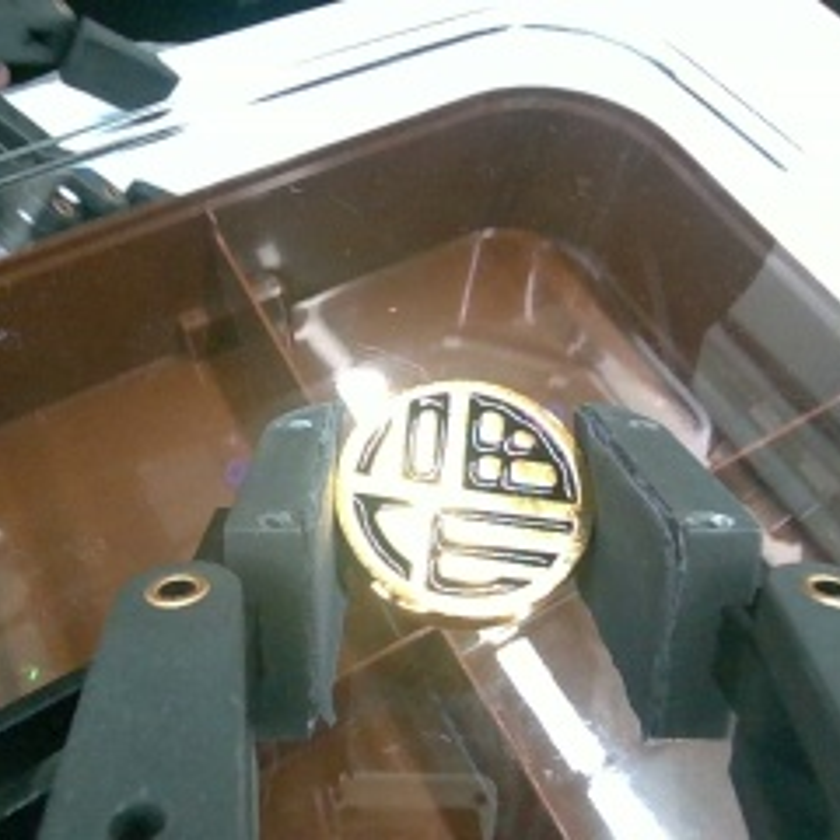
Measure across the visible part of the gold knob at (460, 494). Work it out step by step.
Physical size ≈ 2.9 cm
Edges: (460, 383), (460, 617)
Apparent size = 617 - 383 = 234 px
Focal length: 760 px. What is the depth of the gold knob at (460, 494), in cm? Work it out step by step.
Depth = focal length · physical size / apparent size = 760 · 2.9 / 234 = 9.4 cm
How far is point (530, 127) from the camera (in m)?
0.217
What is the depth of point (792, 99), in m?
0.310
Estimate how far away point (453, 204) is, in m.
0.236
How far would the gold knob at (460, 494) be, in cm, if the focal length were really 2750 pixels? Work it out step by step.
Depth = focal length · physical size / apparent size = 2750 · 2.9 / 234 = 34.1 cm
